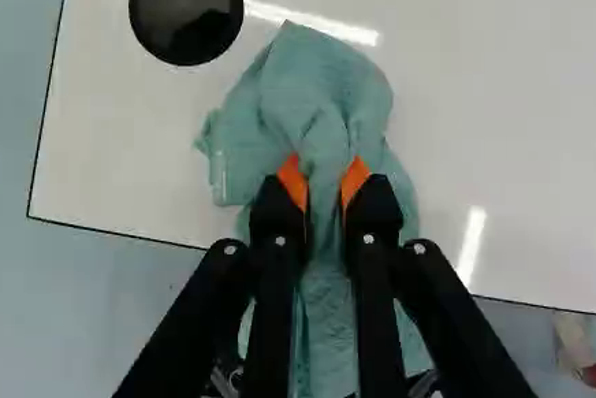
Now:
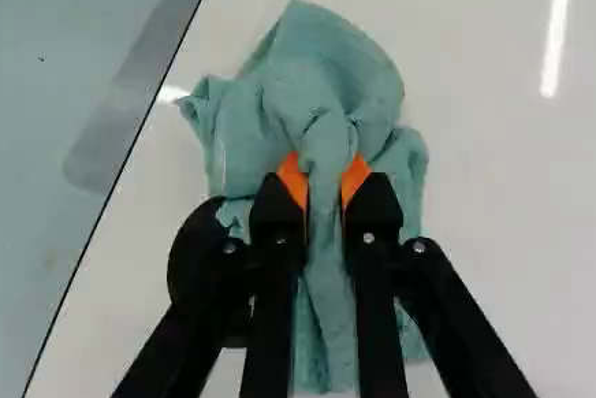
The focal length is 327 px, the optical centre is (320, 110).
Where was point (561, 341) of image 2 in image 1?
[430, 42]
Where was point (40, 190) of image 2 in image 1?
[36, 67]
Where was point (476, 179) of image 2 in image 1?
out of view
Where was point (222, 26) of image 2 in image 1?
out of view
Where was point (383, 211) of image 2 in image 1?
on the gripper
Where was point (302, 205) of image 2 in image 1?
moved
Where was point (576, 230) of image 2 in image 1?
out of view
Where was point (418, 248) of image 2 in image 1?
on the gripper
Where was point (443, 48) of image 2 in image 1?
out of view
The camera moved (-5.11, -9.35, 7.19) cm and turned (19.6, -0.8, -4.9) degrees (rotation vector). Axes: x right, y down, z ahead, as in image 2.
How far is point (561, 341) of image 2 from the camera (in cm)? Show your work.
In image 1: (430, 42)
Lens distortion: small
Without the rotation = (430, 42) rotated by (-19.6, 0.8, 4.9) degrees = (435, 165)
Disparity in y = 165 − 341 = -176 px
Pixels from centre = 165 − 110 = 55 px
Depth = (focal length × move down − pixels from centre × move ahead) ÷ disparity = (327 × (-9.35) − 55 × 7.19) ÷ (-176) = (-3057.45 − 395.45) ÷ (-176) = -3452.9 ÷ (-176) = 19.6 cm
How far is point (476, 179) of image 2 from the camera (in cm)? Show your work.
In image 1: out of view, so can't triangulate
Depth by eye ≈ 22.0 cm
